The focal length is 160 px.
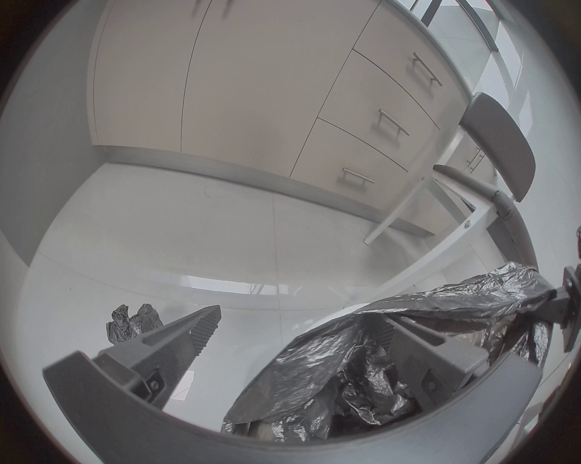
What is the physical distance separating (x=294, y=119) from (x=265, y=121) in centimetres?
8.2

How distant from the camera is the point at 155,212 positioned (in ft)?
1.206

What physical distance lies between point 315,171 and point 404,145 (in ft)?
1.159

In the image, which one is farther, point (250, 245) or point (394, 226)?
point (394, 226)

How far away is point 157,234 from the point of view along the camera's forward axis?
1.101 ft

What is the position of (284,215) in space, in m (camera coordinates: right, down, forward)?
(-0.023, -0.059, 0.574)

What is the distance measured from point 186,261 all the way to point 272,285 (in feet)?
0.726

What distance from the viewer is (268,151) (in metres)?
0.459

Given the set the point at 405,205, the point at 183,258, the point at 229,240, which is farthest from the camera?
the point at 405,205

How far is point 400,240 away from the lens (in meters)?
0.845

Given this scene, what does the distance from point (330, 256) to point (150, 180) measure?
70.0 cm

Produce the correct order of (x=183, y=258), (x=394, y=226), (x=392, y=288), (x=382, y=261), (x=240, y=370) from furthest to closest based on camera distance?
(x=394, y=226), (x=382, y=261), (x=183, y=258), (x=392, y=288), (x=240, y=370)

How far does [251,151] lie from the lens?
0.451 meters

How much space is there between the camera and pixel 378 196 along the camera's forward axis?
0.634 m

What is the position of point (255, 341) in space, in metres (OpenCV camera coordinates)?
(-0.074, 0.231, 0.283)

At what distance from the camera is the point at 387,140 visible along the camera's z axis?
439 mm

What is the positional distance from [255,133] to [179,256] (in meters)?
0.396

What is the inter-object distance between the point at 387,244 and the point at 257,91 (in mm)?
852

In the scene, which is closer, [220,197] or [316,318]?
[316,318]

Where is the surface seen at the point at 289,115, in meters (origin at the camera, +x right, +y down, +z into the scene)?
(-0.003, -0.329, 0.377)

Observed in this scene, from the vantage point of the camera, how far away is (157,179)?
44.2cm

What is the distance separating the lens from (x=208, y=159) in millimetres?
495

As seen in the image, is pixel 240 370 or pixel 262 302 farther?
pixel 262 302
